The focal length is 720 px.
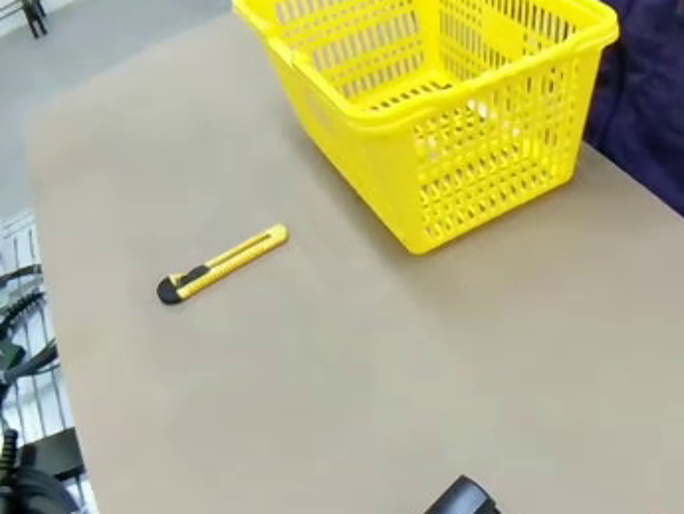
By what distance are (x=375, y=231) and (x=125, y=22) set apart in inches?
127.51

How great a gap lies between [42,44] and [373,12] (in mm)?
3367

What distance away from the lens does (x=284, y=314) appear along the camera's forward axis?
2.177ft

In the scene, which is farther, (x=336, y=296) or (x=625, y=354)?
(x=336, y=296)

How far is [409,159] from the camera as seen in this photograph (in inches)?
22.34

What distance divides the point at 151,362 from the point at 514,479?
0.35 metres

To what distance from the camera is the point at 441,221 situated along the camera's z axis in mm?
643

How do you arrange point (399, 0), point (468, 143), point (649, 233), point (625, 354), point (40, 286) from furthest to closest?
point (40, 286)
point (399, 0)
point (649, 233)
point (468, 143)
point (625, 354)

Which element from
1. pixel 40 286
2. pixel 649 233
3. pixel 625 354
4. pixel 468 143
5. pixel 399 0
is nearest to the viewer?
pixel 625 354

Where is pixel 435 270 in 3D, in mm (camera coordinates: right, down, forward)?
(85, 12, 658)

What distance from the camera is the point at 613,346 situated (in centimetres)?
55.6

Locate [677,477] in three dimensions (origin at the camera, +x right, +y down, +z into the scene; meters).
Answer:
(0.240, 0.158, 0.463)

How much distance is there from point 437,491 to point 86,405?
0.34 meters

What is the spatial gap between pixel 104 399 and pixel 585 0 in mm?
569

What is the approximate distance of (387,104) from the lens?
864mm

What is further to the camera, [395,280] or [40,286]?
[40,286]

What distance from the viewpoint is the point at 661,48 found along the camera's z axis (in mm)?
699

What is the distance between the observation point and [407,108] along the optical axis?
0.52 m

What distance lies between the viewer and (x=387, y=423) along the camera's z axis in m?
0.56

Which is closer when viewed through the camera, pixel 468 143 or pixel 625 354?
pixel 625 354

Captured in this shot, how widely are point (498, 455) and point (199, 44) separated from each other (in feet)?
2.80

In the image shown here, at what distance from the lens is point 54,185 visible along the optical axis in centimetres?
92.5

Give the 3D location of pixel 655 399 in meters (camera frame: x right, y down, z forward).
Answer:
(0.241, 0.109, 0.511)
